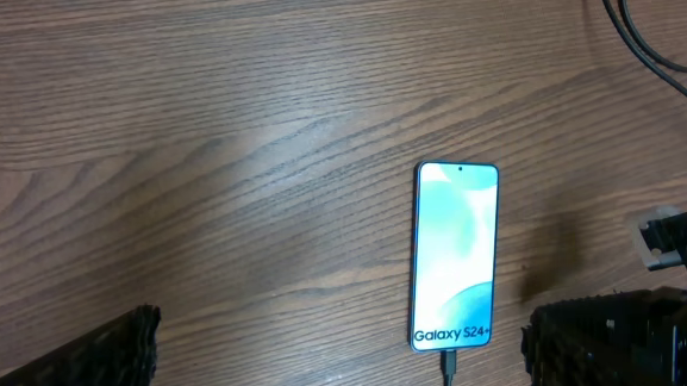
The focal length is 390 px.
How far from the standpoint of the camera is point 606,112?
36.6cm

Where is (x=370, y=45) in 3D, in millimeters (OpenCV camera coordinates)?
(22, -117, 307)

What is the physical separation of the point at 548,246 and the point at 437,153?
0.142 meters

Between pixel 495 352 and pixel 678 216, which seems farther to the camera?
pixel 495 352

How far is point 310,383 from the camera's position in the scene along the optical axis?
1.000 feet

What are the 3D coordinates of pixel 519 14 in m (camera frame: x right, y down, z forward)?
(0.156, -0.157, 0.339)

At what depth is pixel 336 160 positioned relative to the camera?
303mm

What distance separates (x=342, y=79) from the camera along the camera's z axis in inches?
11.91

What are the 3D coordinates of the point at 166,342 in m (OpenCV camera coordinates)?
(-0.128, 0.108, 0.277)

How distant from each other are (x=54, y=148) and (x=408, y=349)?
11.95 inches

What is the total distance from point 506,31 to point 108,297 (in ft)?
1.243

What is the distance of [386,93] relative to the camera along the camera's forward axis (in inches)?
12.27

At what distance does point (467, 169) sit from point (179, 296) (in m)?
0.244

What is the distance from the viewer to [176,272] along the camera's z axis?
27.8cm

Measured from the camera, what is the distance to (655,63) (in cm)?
36.2

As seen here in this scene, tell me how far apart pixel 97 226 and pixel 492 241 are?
0.304 m

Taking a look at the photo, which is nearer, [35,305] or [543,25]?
[35,305]

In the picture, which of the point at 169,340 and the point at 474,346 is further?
the point at 474,346

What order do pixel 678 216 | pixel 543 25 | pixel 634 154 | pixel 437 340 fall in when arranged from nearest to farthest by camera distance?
pixel 678 216, pixel 437 340, pixel 543 25, pixel 634 154

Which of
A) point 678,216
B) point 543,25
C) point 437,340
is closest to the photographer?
point 678,216

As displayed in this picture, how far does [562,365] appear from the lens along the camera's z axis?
0.082 metres

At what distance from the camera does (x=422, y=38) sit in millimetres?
318

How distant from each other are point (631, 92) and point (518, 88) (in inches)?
5.13
